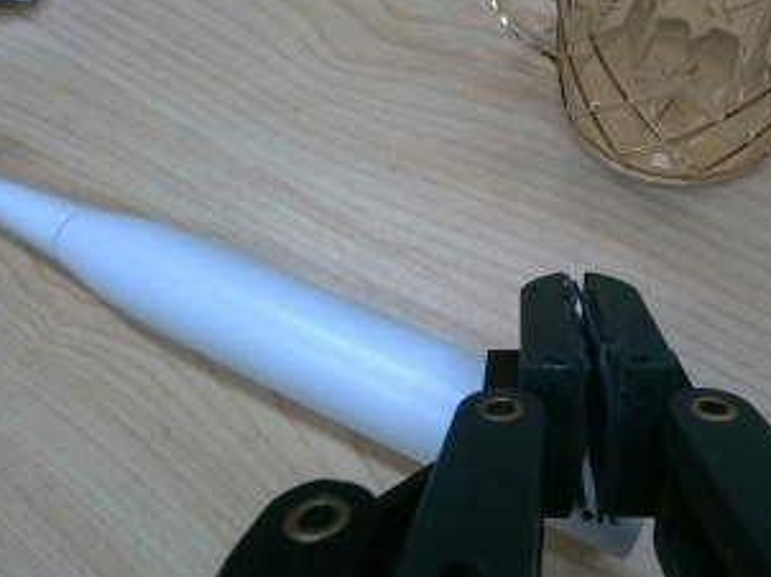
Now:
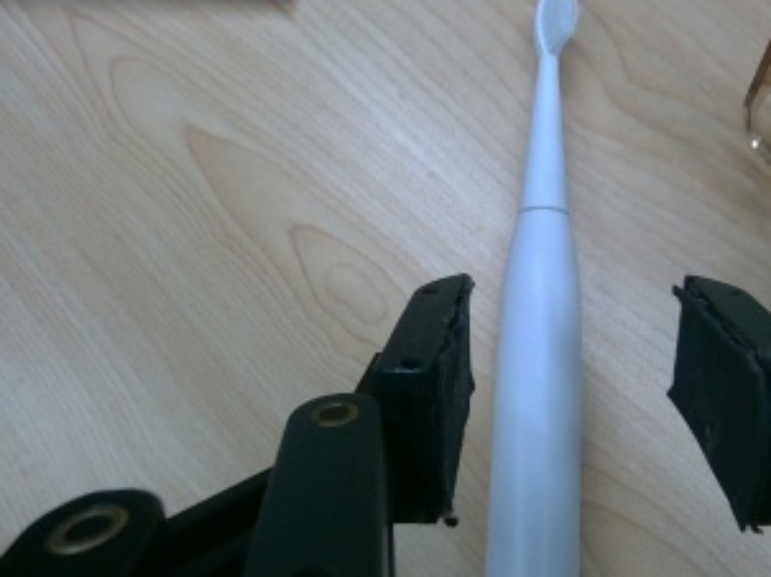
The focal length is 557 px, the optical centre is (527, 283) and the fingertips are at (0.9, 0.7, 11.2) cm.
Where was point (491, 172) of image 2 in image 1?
[250, 116]
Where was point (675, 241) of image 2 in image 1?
[452, 140]
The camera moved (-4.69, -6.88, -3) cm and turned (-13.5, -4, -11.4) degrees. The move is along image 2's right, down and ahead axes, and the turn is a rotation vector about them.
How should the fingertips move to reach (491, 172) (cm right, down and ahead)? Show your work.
In image 1: (250, 116)
Lens distortion: small
Without the rotation = (250, 116) rotated by (13.5, 4, 11.4) degrees = (322, -87)
Shift in y = -87 - 172 = -259 px
Pixels from centre = -87 - 283 = -370 px
Depth = (focal length * move down - pixels from centre * move ahead) / shift = (557 * (-6.88) - (-370) * (-3)) / (-259) = (-3832.16 - 1110) / (-259) = -4942.16 / (-259) = 19.1 cm
Right of the camera = (x - centre x) * depth / focal length = (491 - 527) * 19.1 / 557 = -1.2 cm
Down from the camera = (y - centre y) * depth / focal length = (172 - 283) * 19.1 / 557 = -3.8 cm
From the fingertips = (right, down, depth) - fingertips = (-1.2, -3.8, 19.1) - (0.9, 0.7, 11.2) = (-2.1, -4.5, 7.9) cm
Would the fingertips close on that exact spot? no
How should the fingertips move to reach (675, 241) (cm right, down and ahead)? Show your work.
In image 1: (452, 140)
Lens distortion: small
Without the rotation = (452, 140) rotated by (13.5, 4, 11.4) degrees = (532, -20)
Shift in y = -20 - 241 = -261 px
Pixels from centre = -20 - 283 = -303 px
Depth = (focal length * move down - pixels from centre * move ahead) / shift = (557 * (-6.88) - (-303) * (-3)) / (-261) = (-3832.16 - 909) / (-261) = -4741.16 / (-261) = 18.2 cm
Right of the camera = (x - centre x) * depth / focal length = (675 - 527) * 18.2 / 557 = 4.8 cm
Down from the camera = (y - centre y) * depth / focal length = (241 - 283) * 18.2 / 557 = -1.4 cm
From the fingertips = (right, down, depth) - fingertips = (4.8, -1.4, 18.2) - (0.9, 0.7, 11.2) = (3.9, -2.1, 7.0) cm
Would the fingertips close on that exact spot? no
